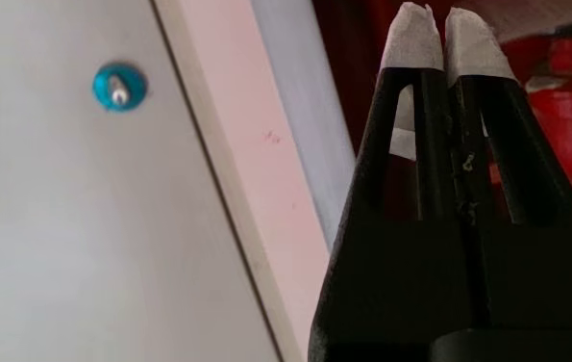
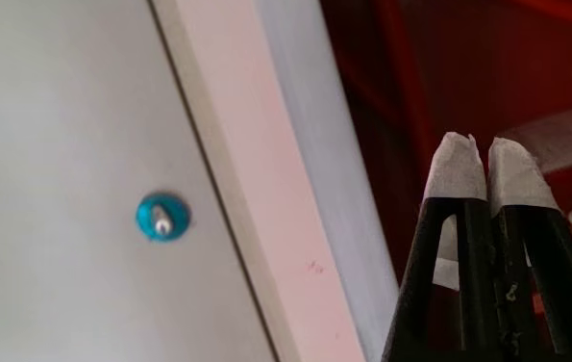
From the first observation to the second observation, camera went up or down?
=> up
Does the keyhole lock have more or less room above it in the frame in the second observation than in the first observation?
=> more
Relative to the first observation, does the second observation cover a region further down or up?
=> up
